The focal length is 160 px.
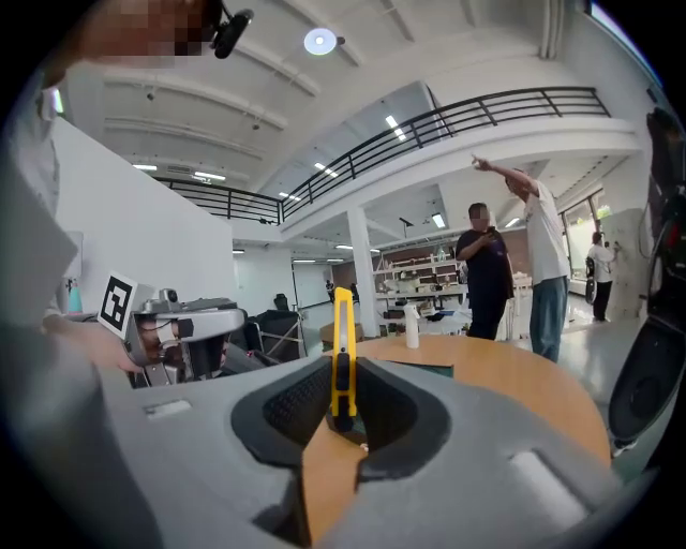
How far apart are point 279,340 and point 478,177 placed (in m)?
3.69

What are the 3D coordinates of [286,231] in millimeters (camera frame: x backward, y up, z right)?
(-3917, 1098, -1460)

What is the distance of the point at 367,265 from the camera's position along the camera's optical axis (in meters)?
2.65

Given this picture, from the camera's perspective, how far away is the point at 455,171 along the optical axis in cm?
168.3

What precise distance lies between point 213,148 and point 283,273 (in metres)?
4.67

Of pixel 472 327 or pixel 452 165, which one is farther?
pixel 452 165

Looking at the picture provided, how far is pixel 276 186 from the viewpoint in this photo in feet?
19.67

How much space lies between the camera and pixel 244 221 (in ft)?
11.25

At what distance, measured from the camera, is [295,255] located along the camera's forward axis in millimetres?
5486

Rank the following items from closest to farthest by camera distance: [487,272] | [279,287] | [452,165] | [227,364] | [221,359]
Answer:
1. [221,359]
2. [227,364]
3. [487,272]
4. [452,165]
5. [279,287]

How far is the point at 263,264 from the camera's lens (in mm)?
4675

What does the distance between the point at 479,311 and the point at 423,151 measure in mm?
2138

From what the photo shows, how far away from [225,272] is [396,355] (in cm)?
206.4

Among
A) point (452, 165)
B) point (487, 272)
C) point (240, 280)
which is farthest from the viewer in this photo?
point (240, 280)

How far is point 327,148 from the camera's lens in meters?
4.53

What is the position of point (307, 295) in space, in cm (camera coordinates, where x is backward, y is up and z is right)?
(-548.0, -73.2, -127.9)

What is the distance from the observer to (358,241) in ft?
8.80

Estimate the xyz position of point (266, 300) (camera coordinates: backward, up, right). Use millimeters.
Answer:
(-4579, -801, -2345)

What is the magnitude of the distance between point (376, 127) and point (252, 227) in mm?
4538

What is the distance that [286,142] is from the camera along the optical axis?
3.82 meters

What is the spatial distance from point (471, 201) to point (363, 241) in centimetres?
263.4

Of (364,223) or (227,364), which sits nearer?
(227,364)

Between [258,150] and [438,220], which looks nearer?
[438,220]
